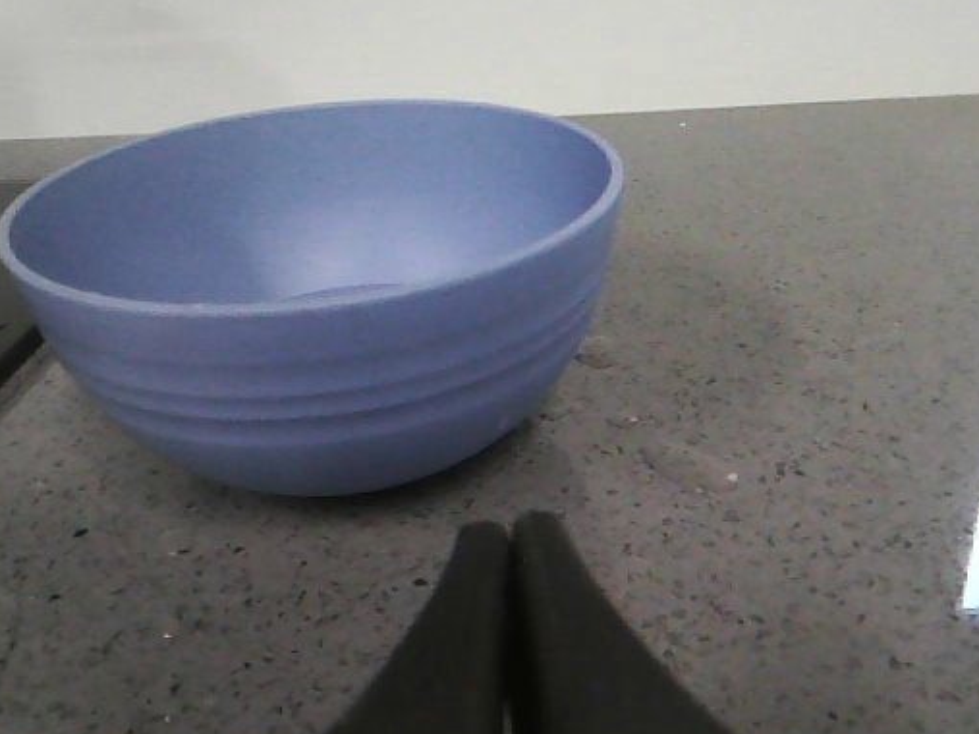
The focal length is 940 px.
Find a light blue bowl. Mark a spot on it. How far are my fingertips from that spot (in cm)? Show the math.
Where the fingertips would meet: at (520, 588), depth ≈ 11.7 cm
Light blue bowl: at (317, 282), depth ≈ 31.2 cm
Ahead = object depth - fingertip depth = 31.2 - 11.7 = 19.5 cm
Right of the fingertips ≈ -6.6 cm
Down from the fingertips ≈ -4.8 cm
Total distance = √(ahead² + right² + down²) = √(19.5² + (-6.6)² + (-4.8)²) = 21.1 cm
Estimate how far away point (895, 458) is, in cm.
24.4
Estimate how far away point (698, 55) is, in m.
0.553
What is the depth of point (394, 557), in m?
0.220
